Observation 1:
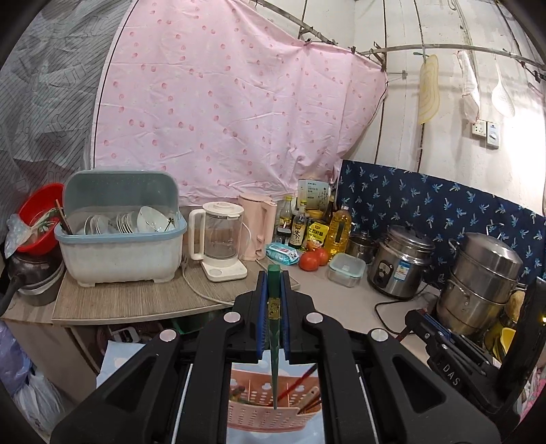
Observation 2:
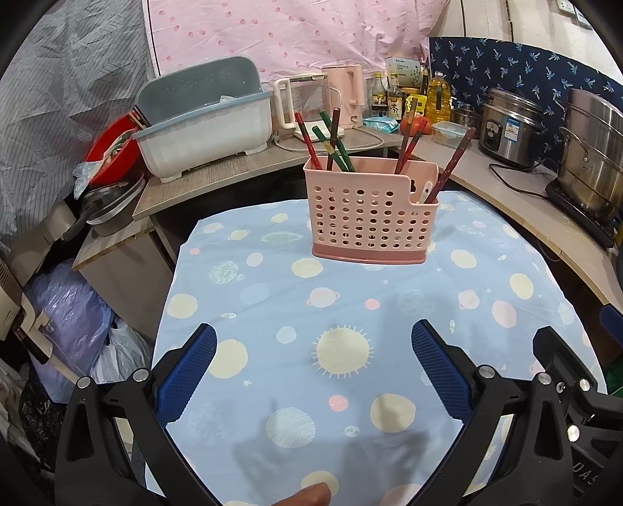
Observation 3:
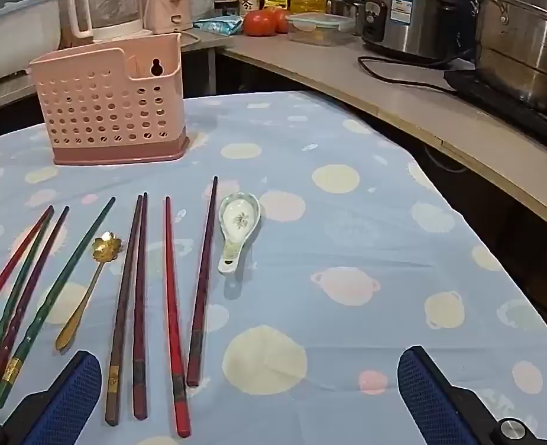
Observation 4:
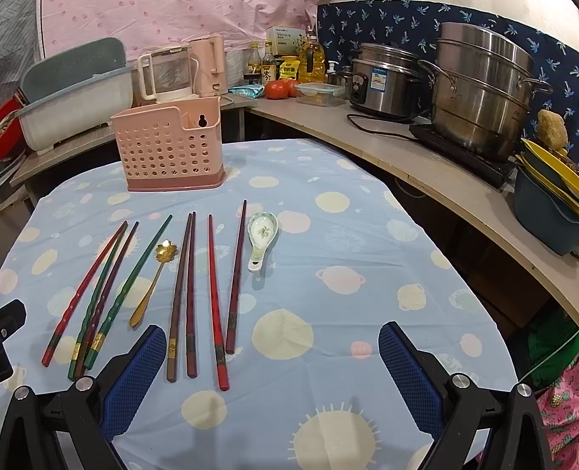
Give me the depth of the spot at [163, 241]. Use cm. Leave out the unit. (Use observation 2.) 59.6
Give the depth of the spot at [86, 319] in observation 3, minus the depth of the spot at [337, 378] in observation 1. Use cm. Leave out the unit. 19.6
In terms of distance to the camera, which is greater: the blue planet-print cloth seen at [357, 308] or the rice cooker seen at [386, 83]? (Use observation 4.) rice cooker
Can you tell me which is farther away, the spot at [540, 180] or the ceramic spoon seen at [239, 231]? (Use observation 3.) spot at [540, 180]
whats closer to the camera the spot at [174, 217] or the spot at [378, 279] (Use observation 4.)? spot at [378, 279]
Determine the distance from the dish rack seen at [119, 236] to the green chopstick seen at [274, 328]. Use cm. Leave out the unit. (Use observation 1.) 49.3
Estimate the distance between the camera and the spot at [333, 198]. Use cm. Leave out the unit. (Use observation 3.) 37.3
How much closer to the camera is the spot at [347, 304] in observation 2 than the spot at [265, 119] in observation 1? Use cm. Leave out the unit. 54.5
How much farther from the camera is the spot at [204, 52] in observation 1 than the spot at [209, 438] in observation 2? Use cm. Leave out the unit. 38.7
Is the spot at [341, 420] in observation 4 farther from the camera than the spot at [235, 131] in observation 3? No.
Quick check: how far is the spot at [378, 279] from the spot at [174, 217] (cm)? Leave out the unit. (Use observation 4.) 28.6
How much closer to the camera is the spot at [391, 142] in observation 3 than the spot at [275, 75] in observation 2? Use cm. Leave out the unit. 22.0
